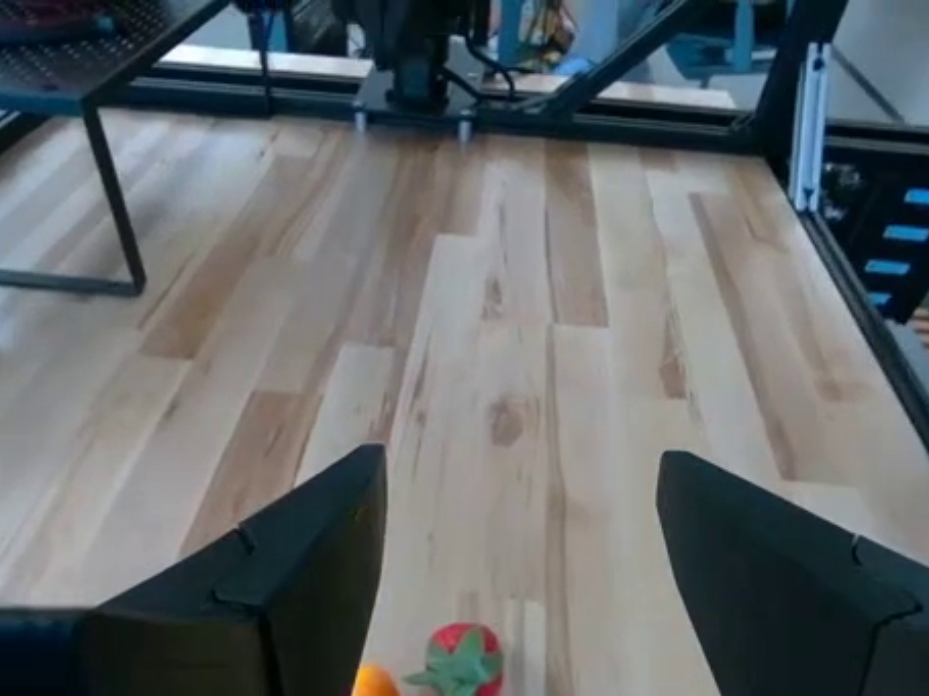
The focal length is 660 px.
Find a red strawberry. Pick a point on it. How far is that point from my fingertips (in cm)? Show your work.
Where the fingertips would meet: at (523, 489), depth ≈ 11.0 cm
Red strawberry: at (464, 652), depth ≈ 26.2 cm
Ahead = object depth - fingertip depth = 26.2 - 11.0 = 15.2 cm
Right of the fingertips ≈ -0.9 cm
Down from the fingertips ≈ 9.1 cm
Total distance = sqrt(ahead^2 + right^2 + down^2) = sqrt(15.2^2 + (-0.9)^2 + 9.1^2) = 17.7 cm
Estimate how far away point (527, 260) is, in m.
0.522
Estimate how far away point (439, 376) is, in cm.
41.8
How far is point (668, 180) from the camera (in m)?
0.640
